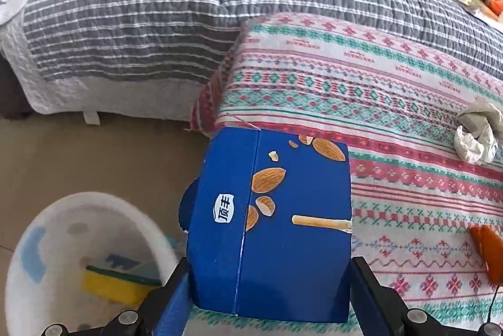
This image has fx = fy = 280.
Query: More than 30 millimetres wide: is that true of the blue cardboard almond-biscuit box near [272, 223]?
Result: Yes.
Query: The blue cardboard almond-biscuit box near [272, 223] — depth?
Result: About 117 millimetres.
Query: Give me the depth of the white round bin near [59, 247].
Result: About 209 millimetres.
